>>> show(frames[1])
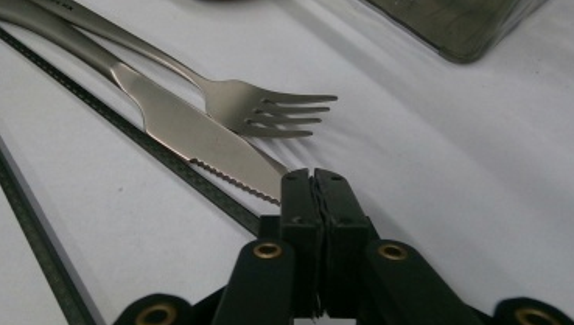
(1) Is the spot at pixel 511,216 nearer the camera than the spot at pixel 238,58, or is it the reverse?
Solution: the spot at pixel 511,216
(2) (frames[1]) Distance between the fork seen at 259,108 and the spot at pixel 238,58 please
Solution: 3.2 cm
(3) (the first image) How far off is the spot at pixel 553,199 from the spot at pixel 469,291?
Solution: 4.5 cm
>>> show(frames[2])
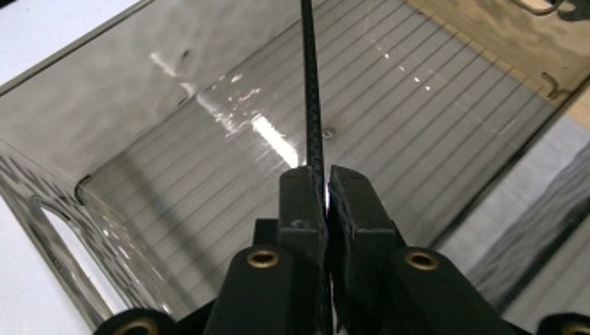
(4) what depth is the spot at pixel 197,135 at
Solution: 22.1 cm
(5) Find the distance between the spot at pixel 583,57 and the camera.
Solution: 20.9 cm
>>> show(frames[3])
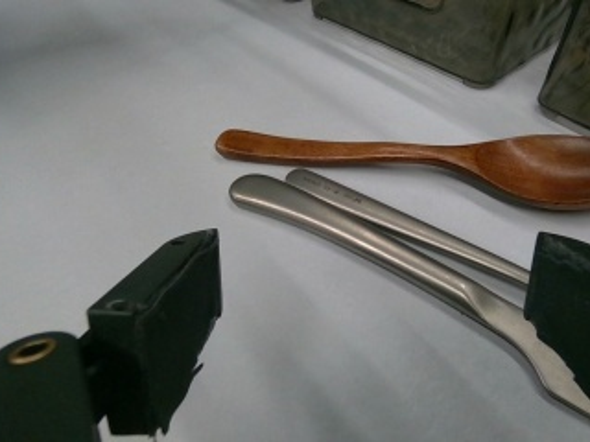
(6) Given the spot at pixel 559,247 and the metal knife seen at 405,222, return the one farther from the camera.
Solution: the metal knife seen at 405,222
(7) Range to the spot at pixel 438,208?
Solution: 15.9 cm
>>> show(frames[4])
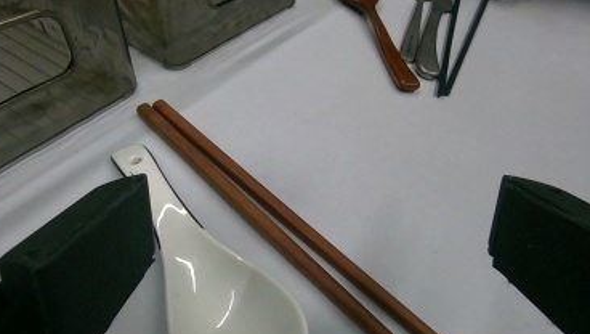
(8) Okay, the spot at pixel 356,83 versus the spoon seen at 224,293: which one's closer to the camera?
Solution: the spoon seen at 224,293
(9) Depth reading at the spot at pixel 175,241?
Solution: 13.9 cm
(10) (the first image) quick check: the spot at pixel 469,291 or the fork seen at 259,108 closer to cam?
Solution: the spot at pixel 469,291
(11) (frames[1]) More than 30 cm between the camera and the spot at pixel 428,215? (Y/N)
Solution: N
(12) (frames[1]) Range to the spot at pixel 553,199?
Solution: 11.8 cm
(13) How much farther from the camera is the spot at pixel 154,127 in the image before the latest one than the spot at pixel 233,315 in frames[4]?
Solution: 8.9 cm
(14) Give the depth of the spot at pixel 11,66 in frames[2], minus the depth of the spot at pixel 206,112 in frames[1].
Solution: 10.5 cm
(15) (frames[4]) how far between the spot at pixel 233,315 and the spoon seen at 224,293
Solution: 0.9 cm
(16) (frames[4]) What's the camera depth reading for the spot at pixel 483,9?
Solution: 35.4 cm
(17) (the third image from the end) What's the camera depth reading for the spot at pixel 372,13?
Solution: 25.7 cm
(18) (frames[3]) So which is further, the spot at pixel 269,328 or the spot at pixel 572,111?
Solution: the spot at pixel 572,111
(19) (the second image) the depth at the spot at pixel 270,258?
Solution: 7.1 cm
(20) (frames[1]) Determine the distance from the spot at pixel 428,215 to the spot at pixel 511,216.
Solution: 2.7 cm
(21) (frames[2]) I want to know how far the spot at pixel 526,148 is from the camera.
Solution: 21.6 cm
